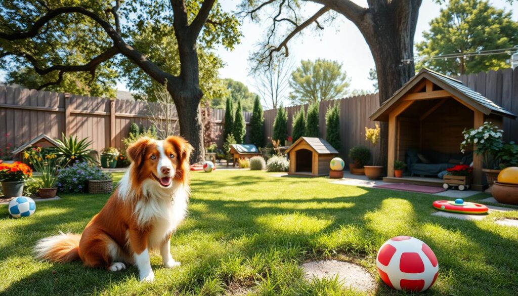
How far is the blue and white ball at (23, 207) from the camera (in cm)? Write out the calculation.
Edge pixels: (8, 207), (36, 207)
Real size ≈ 37.6 cm
Apparent size = 36 - 8 = 28 px
Focal length ≈ 270 px
Depth = focal length · real size / apparent size = 270 · 37.6 / 28 = 362.6 cm
